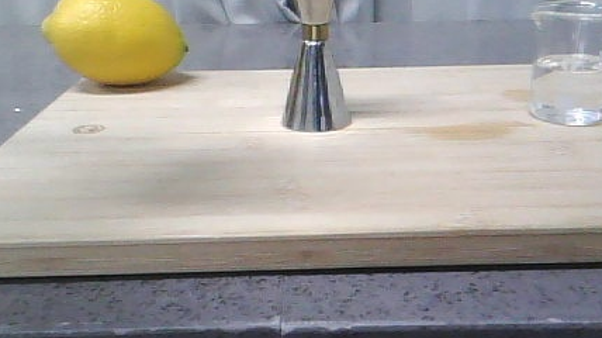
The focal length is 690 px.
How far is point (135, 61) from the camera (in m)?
0.444
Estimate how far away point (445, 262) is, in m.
0.271
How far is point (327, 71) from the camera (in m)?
0.382
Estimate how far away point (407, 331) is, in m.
0.244
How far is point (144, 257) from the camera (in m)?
0.267
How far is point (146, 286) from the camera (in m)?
0.269
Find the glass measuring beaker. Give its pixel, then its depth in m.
(570, 86), 0.373 m
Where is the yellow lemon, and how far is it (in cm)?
(111, 35), 43.7 cm
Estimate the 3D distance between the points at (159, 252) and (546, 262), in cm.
15.1
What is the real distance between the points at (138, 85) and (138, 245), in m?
0.227
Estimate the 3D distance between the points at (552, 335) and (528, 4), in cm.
65.8
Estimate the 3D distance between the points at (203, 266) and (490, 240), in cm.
11.2
